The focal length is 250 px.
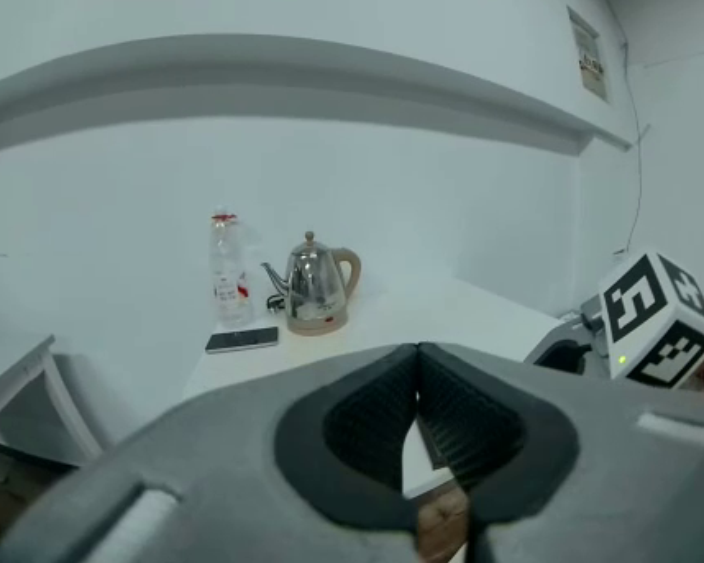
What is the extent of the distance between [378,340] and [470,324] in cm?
23.2

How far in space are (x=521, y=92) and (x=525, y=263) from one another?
2.457ft

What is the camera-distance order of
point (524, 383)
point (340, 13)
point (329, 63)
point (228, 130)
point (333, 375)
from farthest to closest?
point (228, 130)
point (329, 63)
point (340, 13)
point (333, 375)
point (524, 383)

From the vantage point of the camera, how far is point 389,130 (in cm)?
69.0

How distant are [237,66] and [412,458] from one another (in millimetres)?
968

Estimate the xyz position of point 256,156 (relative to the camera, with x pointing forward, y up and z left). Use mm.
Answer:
(657, 339, 286)

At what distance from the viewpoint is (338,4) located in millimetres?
418

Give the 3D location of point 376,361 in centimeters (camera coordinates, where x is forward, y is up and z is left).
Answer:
(9.8, -3.2, -0.9)

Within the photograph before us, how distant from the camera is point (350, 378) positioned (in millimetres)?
88

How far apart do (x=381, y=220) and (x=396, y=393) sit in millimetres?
723

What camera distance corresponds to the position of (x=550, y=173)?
849 millimetres

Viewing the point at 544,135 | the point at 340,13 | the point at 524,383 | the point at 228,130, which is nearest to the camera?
the point at 524,383

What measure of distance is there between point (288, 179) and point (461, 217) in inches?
24.11

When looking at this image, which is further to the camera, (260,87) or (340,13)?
(260,87)

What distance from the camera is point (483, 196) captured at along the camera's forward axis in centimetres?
81.6

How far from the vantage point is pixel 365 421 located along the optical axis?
0.08 m

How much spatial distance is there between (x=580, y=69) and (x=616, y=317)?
147.3 centimetres

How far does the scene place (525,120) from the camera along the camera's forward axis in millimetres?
750

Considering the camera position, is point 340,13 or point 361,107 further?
point 361,107

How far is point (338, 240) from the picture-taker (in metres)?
0.77

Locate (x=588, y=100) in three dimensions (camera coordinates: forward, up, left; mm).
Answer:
(639, 860, -1121)

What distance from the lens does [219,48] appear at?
1.518ft
